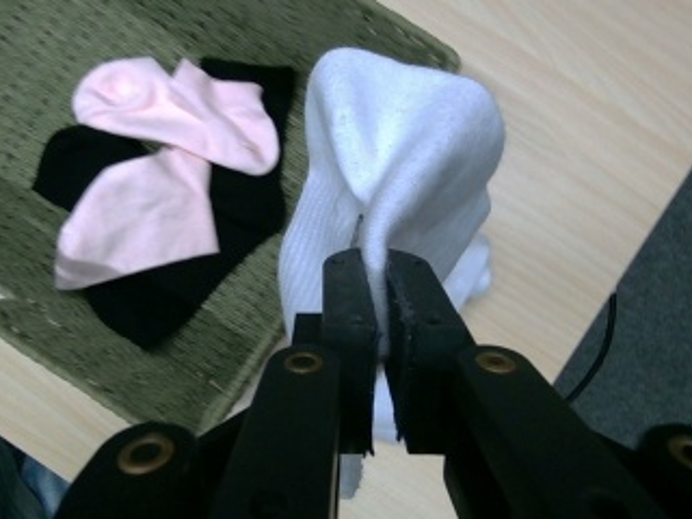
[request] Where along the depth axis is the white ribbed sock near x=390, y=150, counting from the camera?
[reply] 0.124 m
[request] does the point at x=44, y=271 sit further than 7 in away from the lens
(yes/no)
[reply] Yes
